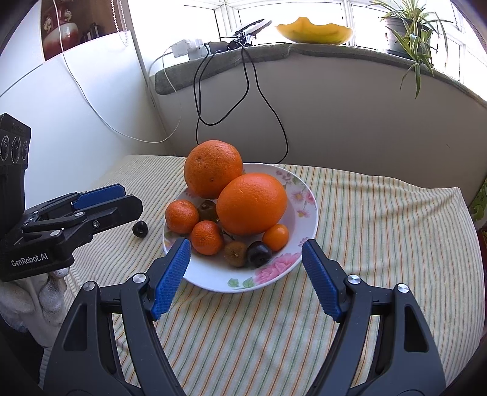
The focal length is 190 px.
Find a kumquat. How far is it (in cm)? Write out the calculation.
Location: (275, 238)
Endpoints: (269, 229), (285, 245)
Size in the image = √((285 − 269)² + (245 − 229)²) = 23 px
Actual size ≈ 2.2 cm
Distance from the camera = focal length × actual size / size in the image = 190 × 2.2 / 23 = 18.2 cm
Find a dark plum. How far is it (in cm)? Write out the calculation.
Location: (259, 254)
Endpoints: (248, 263), (266, 245)
Size in the image = √((266 − 248)² + (263 − 245)²) = 25 px
Actual size ≈ 2.3 cm
Distance from the camera = focal length × actual size / size in the image = 190 × 2.3 / 25 = 17.5 cm
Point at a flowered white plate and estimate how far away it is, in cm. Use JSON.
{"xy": [213, 280], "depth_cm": 15.3}
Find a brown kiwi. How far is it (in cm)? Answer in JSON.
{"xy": [236, 254], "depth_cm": 16.9}
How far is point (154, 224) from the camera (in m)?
0.251
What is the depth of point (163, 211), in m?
0.269
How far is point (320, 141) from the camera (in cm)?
43.0
